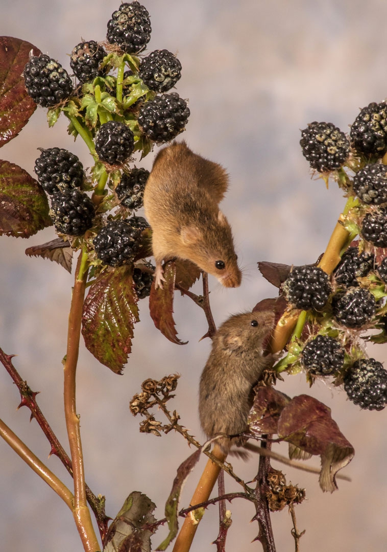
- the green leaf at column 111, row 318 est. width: 20 millimeters
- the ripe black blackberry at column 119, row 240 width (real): 14 millimeters
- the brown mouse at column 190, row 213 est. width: 27 millimeters
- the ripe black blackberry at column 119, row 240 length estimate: 19 millimeters
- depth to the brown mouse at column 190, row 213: 392 millimeters
